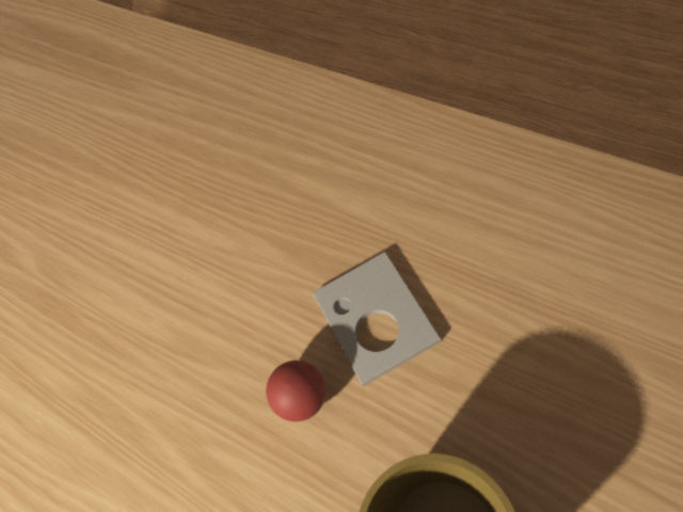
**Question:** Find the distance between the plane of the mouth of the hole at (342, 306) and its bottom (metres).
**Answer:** 0.004

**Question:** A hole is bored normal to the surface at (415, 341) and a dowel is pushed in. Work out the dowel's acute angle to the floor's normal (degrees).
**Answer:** 0

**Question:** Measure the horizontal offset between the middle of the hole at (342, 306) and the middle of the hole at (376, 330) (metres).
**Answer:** 0.034

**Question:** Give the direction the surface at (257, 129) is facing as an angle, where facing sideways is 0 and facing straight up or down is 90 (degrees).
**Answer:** 90

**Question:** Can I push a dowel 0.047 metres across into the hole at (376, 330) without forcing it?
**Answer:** nope

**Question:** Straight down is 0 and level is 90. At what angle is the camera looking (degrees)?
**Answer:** 28

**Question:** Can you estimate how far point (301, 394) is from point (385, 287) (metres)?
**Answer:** 0.107

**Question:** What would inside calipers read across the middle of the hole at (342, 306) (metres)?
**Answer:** 0.014

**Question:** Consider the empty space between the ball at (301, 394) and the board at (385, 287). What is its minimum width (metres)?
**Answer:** 0.023

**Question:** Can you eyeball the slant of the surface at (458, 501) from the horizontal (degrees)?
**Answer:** 0

